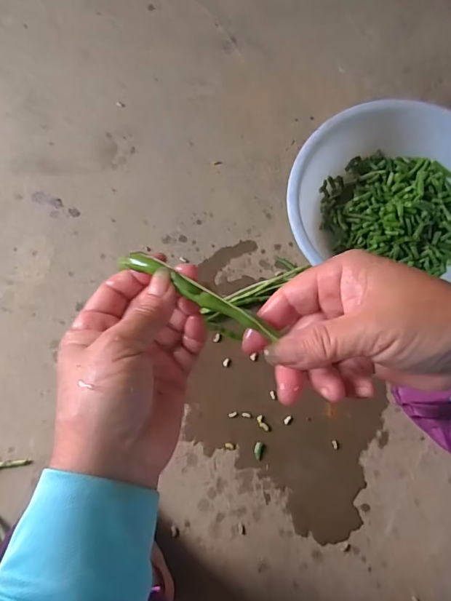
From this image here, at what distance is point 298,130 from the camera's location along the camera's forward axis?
32.24 inches

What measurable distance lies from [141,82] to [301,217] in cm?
44.4

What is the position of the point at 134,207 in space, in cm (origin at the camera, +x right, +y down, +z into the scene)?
(-16.3, -16.7, 77.6)

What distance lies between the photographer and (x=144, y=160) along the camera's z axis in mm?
802

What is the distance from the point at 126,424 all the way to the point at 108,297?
0.09 m

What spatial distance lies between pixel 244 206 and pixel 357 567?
58.8 centimetres

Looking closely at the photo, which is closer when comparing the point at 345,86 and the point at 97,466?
the point at 97,466

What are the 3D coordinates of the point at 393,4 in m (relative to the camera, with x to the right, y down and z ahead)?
(0.345, -0.608, 0.891)

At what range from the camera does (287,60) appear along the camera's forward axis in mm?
866

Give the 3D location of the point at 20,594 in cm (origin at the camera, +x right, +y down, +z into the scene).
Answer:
(-8.5, 12.1, 17.9)

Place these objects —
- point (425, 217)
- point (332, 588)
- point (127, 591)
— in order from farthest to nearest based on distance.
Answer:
point (425, 217), point (332, 588), point (127, 591)

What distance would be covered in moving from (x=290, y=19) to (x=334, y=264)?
85.8cm

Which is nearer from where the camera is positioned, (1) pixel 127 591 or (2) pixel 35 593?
(2) pixel 35 593

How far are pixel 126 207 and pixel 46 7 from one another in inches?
19.43

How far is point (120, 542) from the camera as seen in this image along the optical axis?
199 millimetres

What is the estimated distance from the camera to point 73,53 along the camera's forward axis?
2.825 feet

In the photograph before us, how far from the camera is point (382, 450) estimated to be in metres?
0.66

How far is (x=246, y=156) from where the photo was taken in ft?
2.63

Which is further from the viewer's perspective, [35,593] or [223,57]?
[223,57]

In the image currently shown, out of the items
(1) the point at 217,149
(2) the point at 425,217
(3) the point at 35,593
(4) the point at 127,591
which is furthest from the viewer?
(1) the point at 217,149

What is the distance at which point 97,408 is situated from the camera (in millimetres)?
204

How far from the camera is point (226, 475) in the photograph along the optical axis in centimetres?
65.2

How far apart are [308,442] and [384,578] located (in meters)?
0.21
